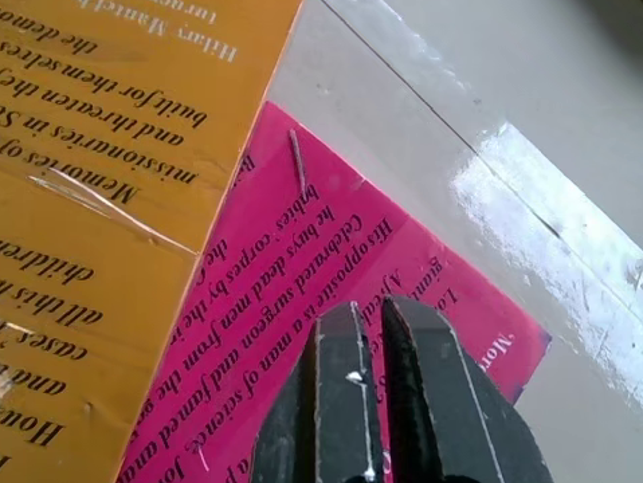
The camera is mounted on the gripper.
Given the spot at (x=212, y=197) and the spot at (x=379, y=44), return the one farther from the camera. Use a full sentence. Depth comparison of the spot at (x=212, y=197) and the spot at (x=379, y=44): the farther is the spot at (x=379, y=44).
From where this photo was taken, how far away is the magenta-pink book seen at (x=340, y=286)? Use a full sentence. The distance between the lens and the magenta-pink book seen at (x=340, y=286) is 13.0 centimeters.
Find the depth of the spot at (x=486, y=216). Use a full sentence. The distance from the camera to the spot at (x=486, y=216) is 17.4 centimeters.
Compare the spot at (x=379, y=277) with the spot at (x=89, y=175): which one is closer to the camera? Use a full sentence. Comparing how far the spot at (x=379, y=277) and the spot at (x=89, y=175) are from the camera, the nearer is the spot at (x=89, y=175).
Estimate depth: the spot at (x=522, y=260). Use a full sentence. The distance between the lens and the spot at (x=522, y=260) is 17.1 centimeters.
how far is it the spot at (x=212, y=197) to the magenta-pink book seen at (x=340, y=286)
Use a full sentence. A string stretched from the spot at (x=212, y=197) to the magenta-pink book seen at (x=340, y=286) would measure 3.8 centimeters.
